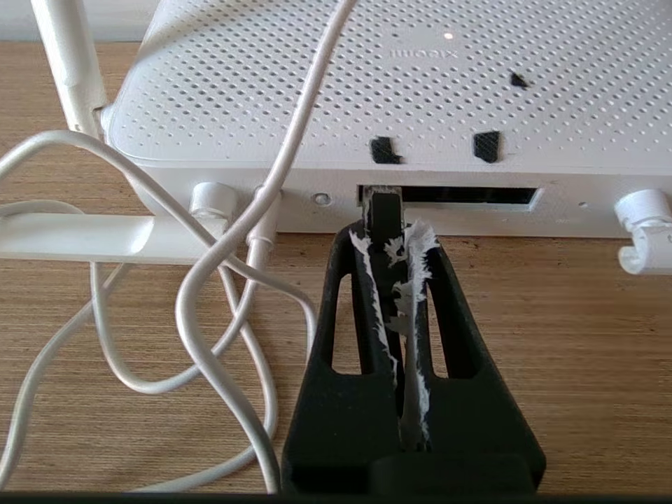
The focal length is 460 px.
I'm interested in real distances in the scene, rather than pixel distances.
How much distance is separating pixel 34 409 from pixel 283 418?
71 mm

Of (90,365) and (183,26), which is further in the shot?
(183,26)

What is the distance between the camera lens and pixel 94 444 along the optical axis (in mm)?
123

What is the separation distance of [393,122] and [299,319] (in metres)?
0.067

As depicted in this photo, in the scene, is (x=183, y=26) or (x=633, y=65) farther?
(x=183, y=26)

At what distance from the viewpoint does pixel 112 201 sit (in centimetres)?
16.9

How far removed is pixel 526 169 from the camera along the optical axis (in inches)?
5.14

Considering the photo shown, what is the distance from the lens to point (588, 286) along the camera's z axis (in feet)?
0.466

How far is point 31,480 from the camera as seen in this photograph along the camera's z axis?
12.0cm

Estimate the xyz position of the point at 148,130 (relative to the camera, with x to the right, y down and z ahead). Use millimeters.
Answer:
(-58, -38, 142)

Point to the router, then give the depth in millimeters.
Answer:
[436, 91], 143 millimeters

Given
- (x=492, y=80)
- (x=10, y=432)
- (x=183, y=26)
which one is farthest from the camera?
(x=183, y=26)

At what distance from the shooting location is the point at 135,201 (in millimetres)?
169

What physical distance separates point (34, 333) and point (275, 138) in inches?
3.79

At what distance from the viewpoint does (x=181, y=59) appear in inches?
6.21

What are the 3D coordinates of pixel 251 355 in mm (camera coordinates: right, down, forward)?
(-25, 31, 136)

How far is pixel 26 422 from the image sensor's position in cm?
12.6
